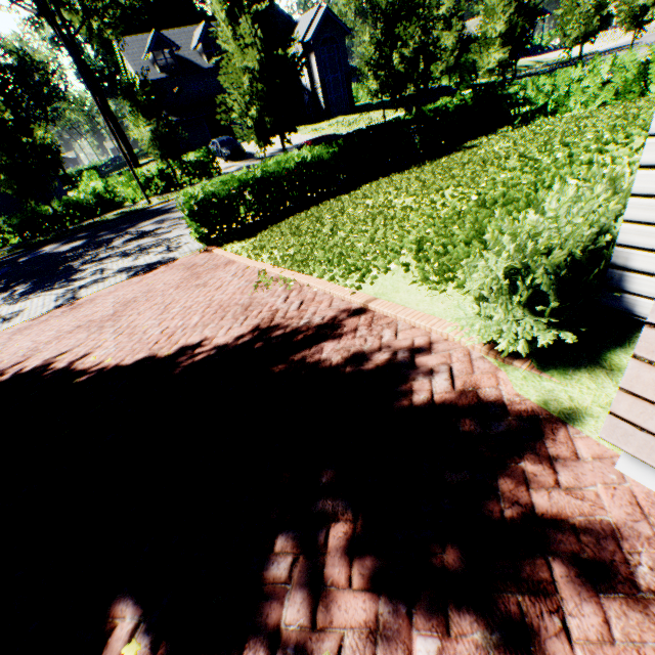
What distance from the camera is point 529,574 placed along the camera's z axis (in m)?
1.62

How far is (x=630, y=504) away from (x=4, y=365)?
9262mm

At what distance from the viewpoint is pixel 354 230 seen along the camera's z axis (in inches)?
282

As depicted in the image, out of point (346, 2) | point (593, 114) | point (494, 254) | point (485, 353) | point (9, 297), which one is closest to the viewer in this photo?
point (494, 254)

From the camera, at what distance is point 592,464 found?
6.42 ft

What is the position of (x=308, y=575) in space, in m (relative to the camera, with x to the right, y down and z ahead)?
(-0.11, 1.40, 1.85)

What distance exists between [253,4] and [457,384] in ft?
46.4

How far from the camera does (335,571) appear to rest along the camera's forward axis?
183 cm

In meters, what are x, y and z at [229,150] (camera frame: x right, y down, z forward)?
(-8.17, -14.77, 27.39)

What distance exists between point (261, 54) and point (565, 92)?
1160 centimetres

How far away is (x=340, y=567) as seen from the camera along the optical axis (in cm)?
184

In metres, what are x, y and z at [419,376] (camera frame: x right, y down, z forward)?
(0.81, 0.43, 2.90)

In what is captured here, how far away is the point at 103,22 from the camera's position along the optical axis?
70.9 feet

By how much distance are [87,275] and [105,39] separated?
23393 millimetres

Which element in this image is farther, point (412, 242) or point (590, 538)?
point (412, 242)

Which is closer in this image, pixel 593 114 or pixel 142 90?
pixel 593 114

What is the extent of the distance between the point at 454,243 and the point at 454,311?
132cm

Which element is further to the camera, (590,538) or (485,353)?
(485,353)

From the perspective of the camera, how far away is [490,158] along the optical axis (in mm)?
9641

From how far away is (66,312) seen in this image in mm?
8891

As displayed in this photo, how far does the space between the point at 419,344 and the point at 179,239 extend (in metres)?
11.9

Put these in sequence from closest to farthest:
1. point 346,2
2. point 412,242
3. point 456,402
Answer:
1. point 456,402
2. point 412,242
3. point 346,2

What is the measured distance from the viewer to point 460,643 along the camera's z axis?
58.4 inches
